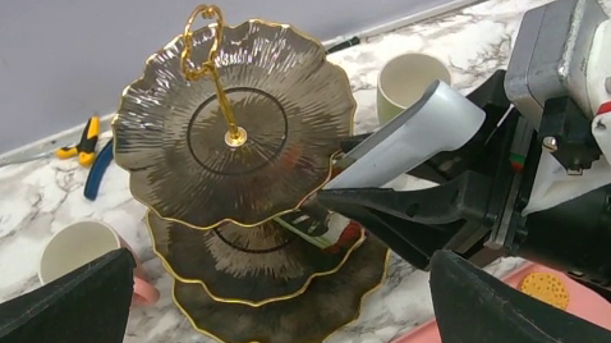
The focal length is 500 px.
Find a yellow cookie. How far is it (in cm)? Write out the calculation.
Location: (542, 286)
Edge pixels: (524, 278), (567, 296)
Apparent span = sqrt((567 - 524)^2 + (296 - 278)^2) = 47 px
True span: about 4.5 cm
Depth = focal length * true span / apparent span = 500 * 4.5 / 47 = 47.9 cm
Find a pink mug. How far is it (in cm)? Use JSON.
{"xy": [85, 241], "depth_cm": 52.0}
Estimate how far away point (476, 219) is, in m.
0.212
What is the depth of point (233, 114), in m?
0.378
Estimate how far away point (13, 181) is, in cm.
65.9
